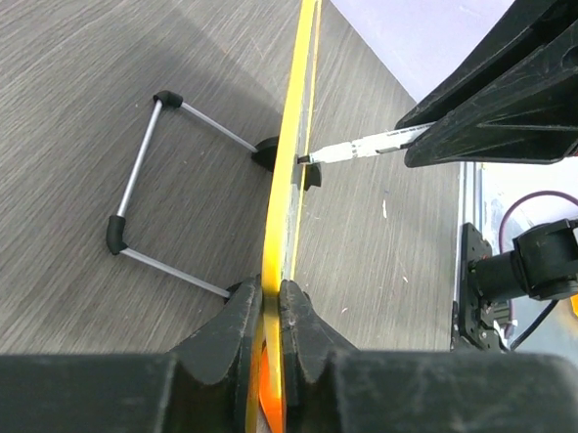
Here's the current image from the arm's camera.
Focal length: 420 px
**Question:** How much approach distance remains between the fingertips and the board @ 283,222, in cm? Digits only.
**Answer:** 0.7

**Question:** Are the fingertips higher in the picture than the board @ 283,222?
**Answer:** no

